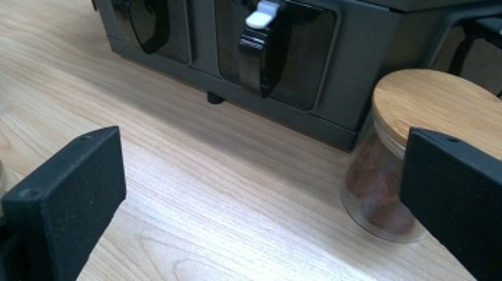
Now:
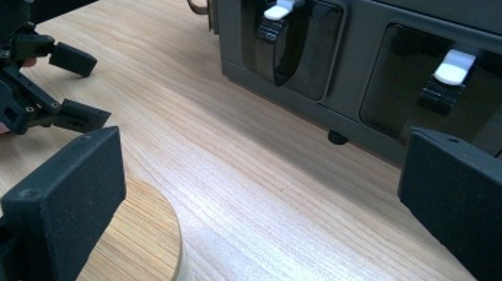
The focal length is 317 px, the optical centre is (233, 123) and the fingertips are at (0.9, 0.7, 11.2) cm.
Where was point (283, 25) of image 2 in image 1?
out of view
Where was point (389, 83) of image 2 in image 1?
[229, 37]
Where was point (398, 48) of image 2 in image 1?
[227, 4]
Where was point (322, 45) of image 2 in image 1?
[177, 10]
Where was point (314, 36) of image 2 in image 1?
[170, 3]
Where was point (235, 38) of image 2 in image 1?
[110, 13]
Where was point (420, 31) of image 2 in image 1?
out of view
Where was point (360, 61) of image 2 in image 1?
[206, 20]
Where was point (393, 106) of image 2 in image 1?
[234, 57]
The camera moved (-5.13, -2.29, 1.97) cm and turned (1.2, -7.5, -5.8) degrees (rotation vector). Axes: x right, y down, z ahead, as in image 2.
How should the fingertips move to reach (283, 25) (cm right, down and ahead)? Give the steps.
Same point in image 1: out of view, so can't triangulate
Depth by eye ≈ 16.6 cm
Right of the camera = (x − centre x) × depth ÷ focal length = (283 − 233) × 16.6 ÷ 317 = 2.6 cm
Down from the camera = (y − centre y) × depth ÷ focal length = (25 − 123) × 16.6 ÷ 317 = -5.1 cm
From the fingertips = (right, down, depth) − fingertips = (2.6, -5.1, 16.6) − (0.9, 0.7, 11.2) = (1.7, -5.8, 5.4) cm
If I closed now, would that point be between the fingertips? no
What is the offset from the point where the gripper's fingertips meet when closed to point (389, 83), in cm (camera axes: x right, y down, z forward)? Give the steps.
Same point in image 1: (229, 37)
Lens distortion: small
Corrected for the turn = (229, 37) rotated by (-1.2, 7.5, 5.8) degrees = (279, 46)
Disparity in x = 279 − 389 = -110 px
Pixels from centre = 279 − 233 = 46 px
Depth = (focal length × move right − pixels from centre × move ahead) ÷ disparity = (317 × (-5.13) − 46 × 1.97) ÷ (-110) = (-1626.21 − 90.62) ÷ (-110) = -1716.83 ÷ (-110) = 15.6 cm
Right of the camera = (x − centre x) × depth ÷ focal length = (389 − 233) × 15.6 ÷ 317 = 7.7 cm
Down from the camera = (y − centre y) × depth ÷ focal length = (83 − 123) × 15.6 ÷ 317 = -2.0 cm
From the fingertips = (right, down, depth) − fingertips = (7.7, -2.0, 15.6) − (0.9, 0.7, 11.2) = (6.8, -2.7, 4.4) cm
If I closed now, would that point be between the fingertips? no
